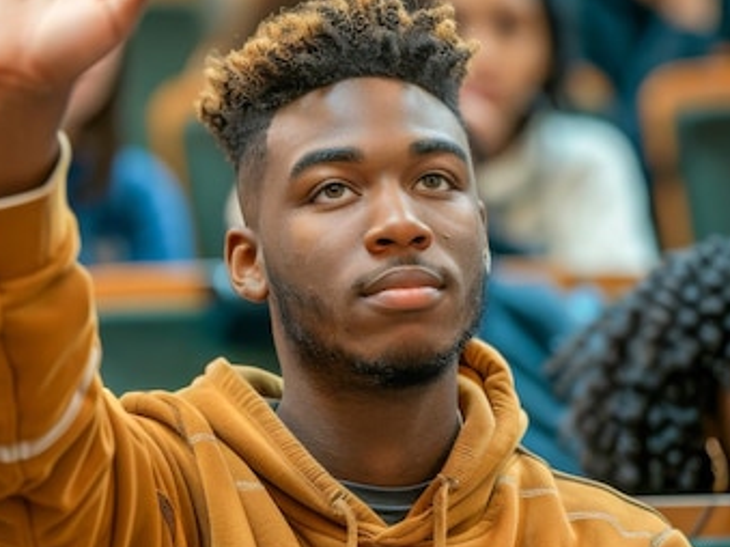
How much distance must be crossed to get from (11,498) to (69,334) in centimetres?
12

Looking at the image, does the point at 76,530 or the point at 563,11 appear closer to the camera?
the point at 76,530

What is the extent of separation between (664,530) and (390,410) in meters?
0.22

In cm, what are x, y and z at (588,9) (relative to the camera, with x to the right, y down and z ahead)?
(45, -53, 749)

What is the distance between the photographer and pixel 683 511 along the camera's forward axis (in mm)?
3195

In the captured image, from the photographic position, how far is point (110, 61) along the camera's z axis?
5779mm

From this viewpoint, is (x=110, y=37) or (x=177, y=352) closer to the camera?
(x=110, y=37)

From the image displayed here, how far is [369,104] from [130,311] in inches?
67.6

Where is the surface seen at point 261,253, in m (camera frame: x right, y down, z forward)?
(-0.08, -0.02, 2.90)

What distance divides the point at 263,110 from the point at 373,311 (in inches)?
10.9

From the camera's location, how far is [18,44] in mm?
2388

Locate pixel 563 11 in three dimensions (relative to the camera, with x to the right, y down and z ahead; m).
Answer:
(0.31, -0.41, 5.87)

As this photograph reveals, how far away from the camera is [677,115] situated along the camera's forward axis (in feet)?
19.8

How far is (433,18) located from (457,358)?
323 mm

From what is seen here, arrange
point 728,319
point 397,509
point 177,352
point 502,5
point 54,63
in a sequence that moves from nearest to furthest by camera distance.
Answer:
point 54,63 < point 397,509 < point 728,319 < point 177,352 < point 502,5

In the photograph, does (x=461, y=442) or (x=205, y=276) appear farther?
(x=205, y=276)

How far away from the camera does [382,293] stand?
107 inches

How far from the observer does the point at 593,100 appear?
6780 millimetres

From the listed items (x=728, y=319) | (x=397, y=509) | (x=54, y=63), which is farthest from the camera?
(x=728, y=319)

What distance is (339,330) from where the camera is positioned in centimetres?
274

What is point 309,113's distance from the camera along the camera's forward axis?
9.37ft

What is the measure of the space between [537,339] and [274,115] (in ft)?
5.57

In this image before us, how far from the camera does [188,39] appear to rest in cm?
761
